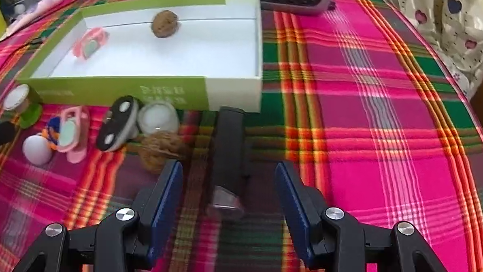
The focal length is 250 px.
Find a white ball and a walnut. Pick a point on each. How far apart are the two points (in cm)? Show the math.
White ball: at (36, 148), depth ≈ 14.9 cm
Walnut: at (164, 24), depth ≈ 25.1 cm
Offset across the image ≈ 14.3 cm
Depth offset = 25.1 − 14.9 = 10.2 cm
Straight-line distance = √(offset across the image² + depth offset²) = √(14.3² + 10.2²) = 17.6 cm
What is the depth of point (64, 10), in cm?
39.0
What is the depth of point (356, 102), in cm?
18.8
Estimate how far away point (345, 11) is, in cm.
30.7
